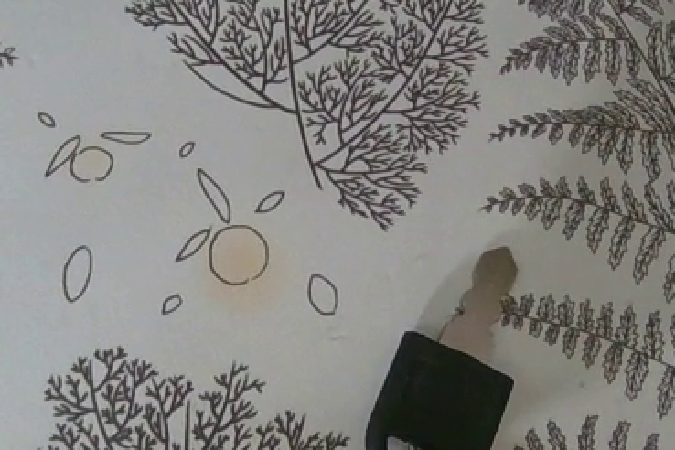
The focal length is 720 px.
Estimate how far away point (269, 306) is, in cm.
10.4
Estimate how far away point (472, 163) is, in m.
0.12
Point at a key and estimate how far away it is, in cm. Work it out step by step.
Location: (445, 385)
Endpoints: (401, 342), (509, 378)
Size in pixels = sqrt((509 - 401)^2 + (378 - 342)^2) = 114 px
Real size: about 1.7 cm
Depth = focal length * real size / size in pixels = 720 * 1.7 / 114 = 10.7 cm
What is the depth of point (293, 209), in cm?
10.9
